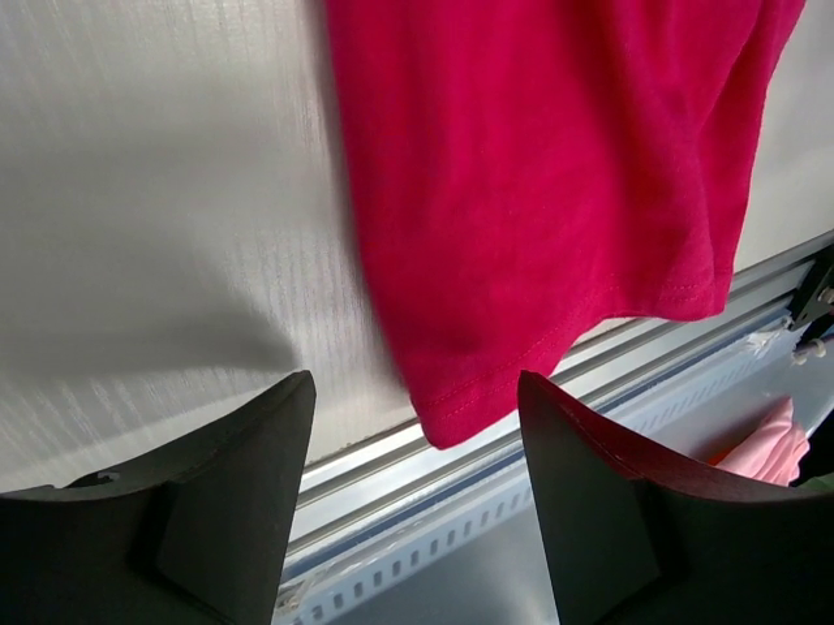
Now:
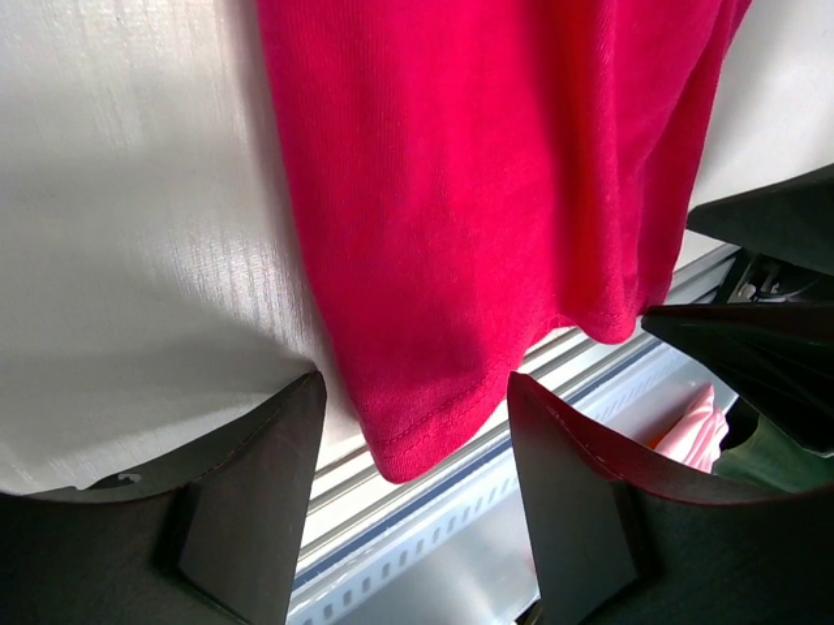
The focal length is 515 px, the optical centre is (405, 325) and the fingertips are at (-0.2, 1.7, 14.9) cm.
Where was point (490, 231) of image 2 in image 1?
[533, 209]
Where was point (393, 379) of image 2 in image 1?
[435, 344]
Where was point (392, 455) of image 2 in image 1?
[435, 416]
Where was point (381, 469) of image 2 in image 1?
[424, 431]
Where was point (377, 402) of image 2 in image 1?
[420, 363]
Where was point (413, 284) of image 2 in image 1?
[456, 257]
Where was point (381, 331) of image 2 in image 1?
[428, 301]
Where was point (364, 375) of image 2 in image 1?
[407, 341]
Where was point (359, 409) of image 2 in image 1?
[404, 373]
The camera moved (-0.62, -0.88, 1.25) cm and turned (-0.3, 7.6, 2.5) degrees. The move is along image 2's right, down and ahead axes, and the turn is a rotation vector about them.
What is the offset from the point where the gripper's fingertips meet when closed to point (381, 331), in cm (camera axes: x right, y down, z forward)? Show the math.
Same point in image 1: (428, 301)
Lens distortion: small
With the camera's turn undone = (428, 301) rotated by (0.3, -7.6, -2.5) degrees = (358, 299)
Parallax in y = 299 − 331 = -32 px
Pixels from centre = 299 − 325 = -26 px
Depth = (focal length × move down − pixels from centre × move ahead) / parallax = (515 × (-0.88) − (-26) × 1.25) / (-32) = (-453.2 − (-32.5)) / (-32) = -420.7 / (-32) = 13.1 cm
Right of the camera = (x − centre x) × depth / focal length = (381 − 405) × 13.1 / 515 = -0.6 cm
Down from the camera = (y − centre y) × depth / focal length = (331 − 325) × 13.1 / 515 = 0.2 cm
Offset = (right, down, depth) − fingertips = (-0.6, 0.2, 13.1) − (-0.2, 1.7, 14.9) = (-0.4, -1.5, -1.8) cm
Between the fingers? no
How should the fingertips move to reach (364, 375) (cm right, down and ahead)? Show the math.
Same point in image 1: (407, 341)
Lens distortion: small
With the camera's turn undone = (407, 341) rotated by (0.3, -7.6, -2.5) degrees = (339, 340)
Parallax in y = 340 − 375 = -35 px
Pixels from centre = 340 − 325 = 15 px
Depth = (focal length × move down − pixels from centre × move ahead) / parallax = (515 × (-0.88) − 15 × 1.25) / (-35) = (-453.2 − 18.75) / (-35) = -471.95 / (-35) = 13.5 cm
Right of the camera = (x − centre x) × depth / focal length = (364 − 405) × 13.5 / 515 = -1.1 cm
Down from the camera = (y − centre y) × depth / focal length = (375 − 325) × 13.5 / 515 = 1.3 cm
Offset = (right, down, depth) − fingertips = (-1.1, 1.3, 13.5) − (-0.2, 1.7, 14.9) = (-0.9, -0.4, -1.4) cm
Between the fingers? maybe
